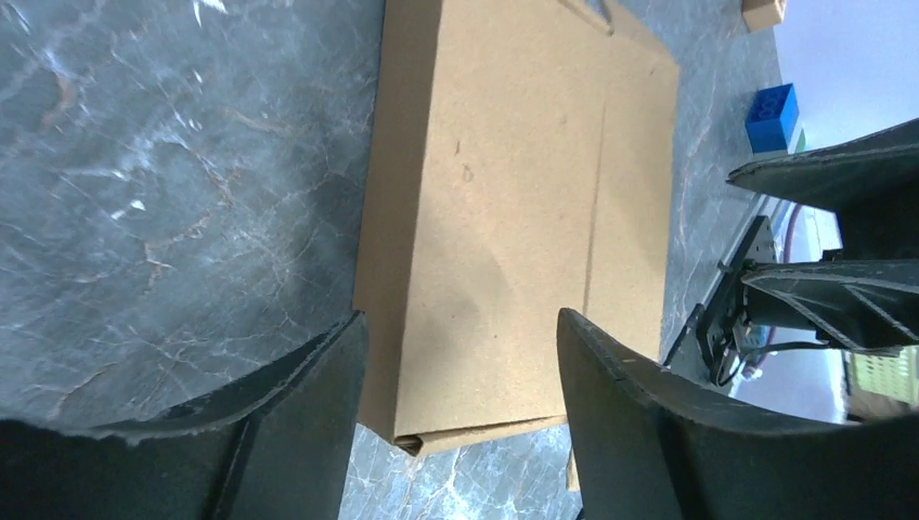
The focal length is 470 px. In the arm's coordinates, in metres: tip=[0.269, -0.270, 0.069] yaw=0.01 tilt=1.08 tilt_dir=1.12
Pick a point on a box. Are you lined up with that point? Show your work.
Box: pixel (515, 228)
Where the gripper would land if it went straight down: (441, 317)
Gap right in the picture ≈ 0.033 m
Gap up in the picture ≈ 0.032 m
Picture right, in the arm's axes = (cos(yaw), sin(yaw)) = (cos(0.01), sin(0.01)) = (1.000, 0.010)
Picture up, in the arm's axes = (-sin(yaw), cos(yaw)) = (-0.010, 1.000)
Move = gap right × picture right + gap up × picture up = 0.033 × (1.000, 0.010) + 0.032 × (-0.010, 1.000) = (0.033, 0.032) m
Goal = tip + move = (0.269, -0.270) + (0.033, 0.032) = (0.302, -0.238) m
Length of the move = √(0.033² + 0.032²) = 0.046 m
Lined up (within 0.02 m)? 0.046 ≥ 0.02, so no
